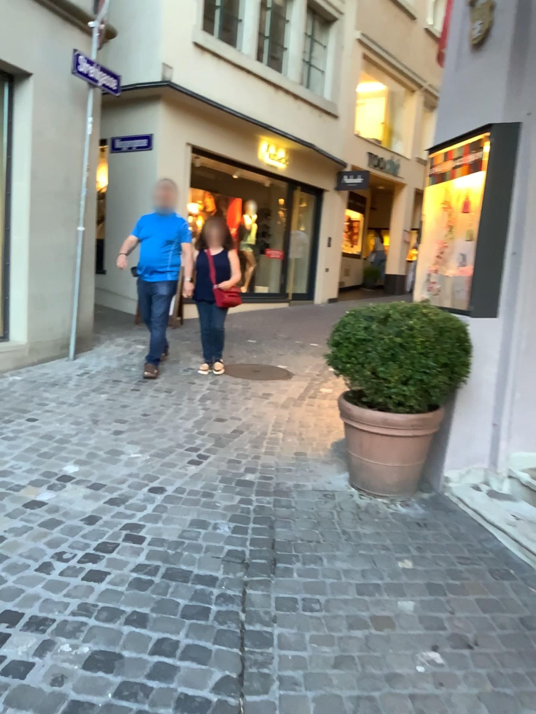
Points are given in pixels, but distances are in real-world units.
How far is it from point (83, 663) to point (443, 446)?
213cm

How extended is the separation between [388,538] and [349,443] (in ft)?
1.74

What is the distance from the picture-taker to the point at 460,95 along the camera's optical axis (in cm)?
327

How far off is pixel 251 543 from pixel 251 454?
1.09 metres

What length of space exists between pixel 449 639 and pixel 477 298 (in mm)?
1800

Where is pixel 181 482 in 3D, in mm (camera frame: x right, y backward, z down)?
(-449, -3148, 702)

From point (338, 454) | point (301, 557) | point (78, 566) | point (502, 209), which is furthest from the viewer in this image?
point (338, 454)

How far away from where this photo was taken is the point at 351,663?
1857mm

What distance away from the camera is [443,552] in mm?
2596

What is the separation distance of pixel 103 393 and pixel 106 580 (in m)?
2.69

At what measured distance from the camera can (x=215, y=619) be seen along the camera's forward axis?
79.9 inches

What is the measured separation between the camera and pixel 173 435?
3895 millimetres

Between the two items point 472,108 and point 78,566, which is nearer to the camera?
point 78,566

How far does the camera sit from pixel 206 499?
2.97 m

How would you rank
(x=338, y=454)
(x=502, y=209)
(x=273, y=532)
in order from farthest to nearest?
(x=338, y=454) → (x=502, y=209) → (x=273, y=532)

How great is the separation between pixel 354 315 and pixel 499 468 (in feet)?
3.65

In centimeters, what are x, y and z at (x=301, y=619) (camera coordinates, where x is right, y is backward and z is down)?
(12, -207, 93)

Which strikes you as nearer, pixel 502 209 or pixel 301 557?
pixel 301 557

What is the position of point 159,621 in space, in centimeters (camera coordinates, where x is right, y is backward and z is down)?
(-36, -199, 91)

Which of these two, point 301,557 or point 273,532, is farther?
point 273,532

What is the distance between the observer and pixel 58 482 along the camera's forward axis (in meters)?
3.02

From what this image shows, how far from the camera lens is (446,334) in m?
2.95

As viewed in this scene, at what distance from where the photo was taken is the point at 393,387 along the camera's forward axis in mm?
2859
